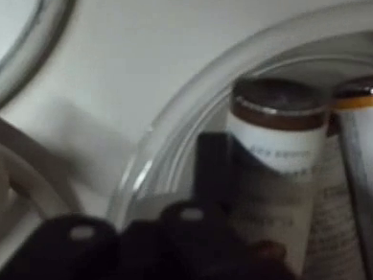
**What depth would a depth sensor at the camera report for the bottle near (281, 149)? In m, please.**
0.159 meters

**What's the depth of point (343, 173) in this frame? In m, please.**
0.180 meters

**What's the distance to point (255, 204) from the camera position? In m, please.**
0.161 meters

